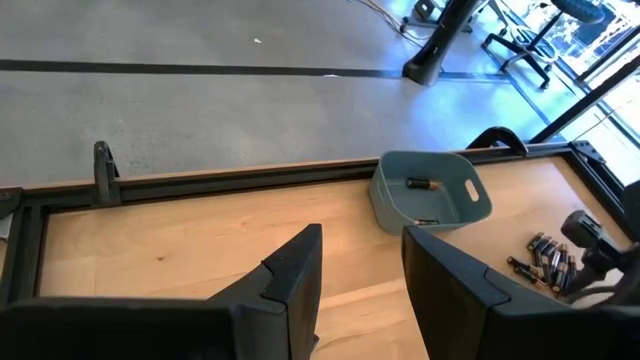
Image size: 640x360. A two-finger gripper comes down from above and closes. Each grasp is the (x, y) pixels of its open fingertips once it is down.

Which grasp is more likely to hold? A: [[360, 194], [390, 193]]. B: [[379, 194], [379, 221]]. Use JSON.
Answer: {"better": "A", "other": "finger_hits_object"}

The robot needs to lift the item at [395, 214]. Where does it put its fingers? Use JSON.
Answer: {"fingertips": [[360, 179], [400, 231]]}

